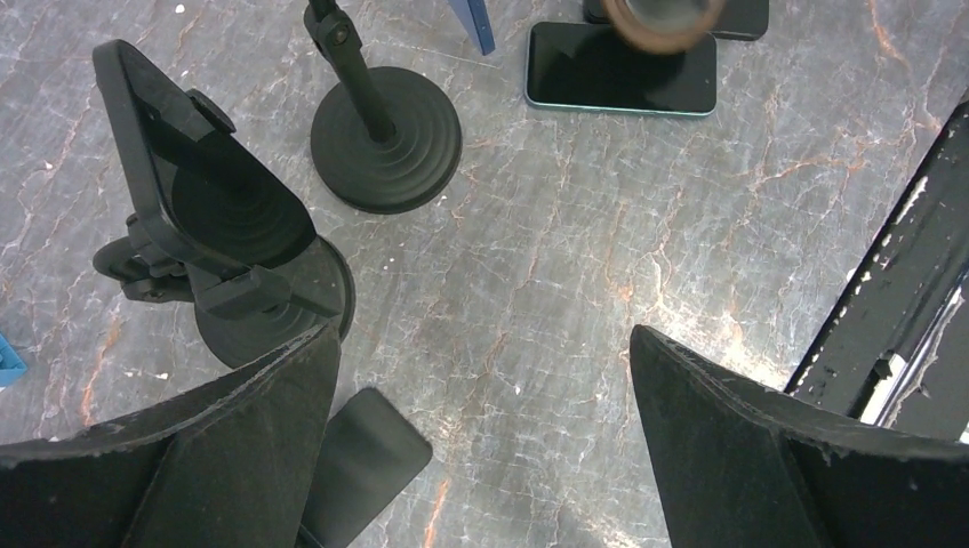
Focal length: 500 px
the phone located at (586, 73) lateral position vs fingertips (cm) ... 7.7 to the right
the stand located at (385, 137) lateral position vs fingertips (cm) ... 7.3 to the left
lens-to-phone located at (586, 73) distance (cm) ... 37.9
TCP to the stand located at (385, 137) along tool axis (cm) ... 22.2
